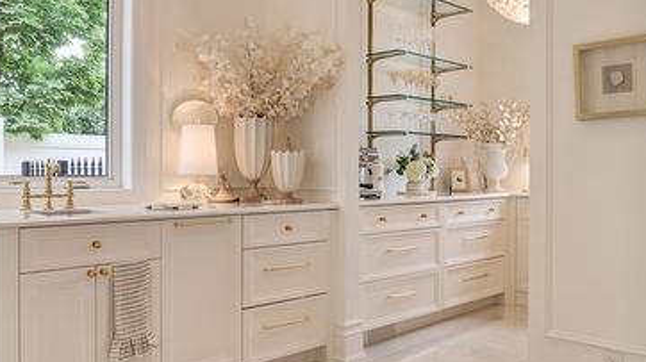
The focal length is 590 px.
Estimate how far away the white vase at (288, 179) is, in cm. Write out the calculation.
Edges: (288, 150), (288, 203)
True size ≈ 29.0 cm
Size in pixels = 203 − 150 = 53 px
Distance from the camera = focal length × true size ÷ size in pixels = 590 × 29.0 ÷ 53 = 322.8 cm
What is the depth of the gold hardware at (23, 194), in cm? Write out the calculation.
Edges: (16, 180), (29, 212)
True size ≈ 14.7 cm
Size in pixels = √((29 − 16)² + (212 − 180)²) = 35 px
Distance from the camera = focal length × true size ÷ size in pixels = 590 × 14.7 ÷ 35 = 247.8 cm
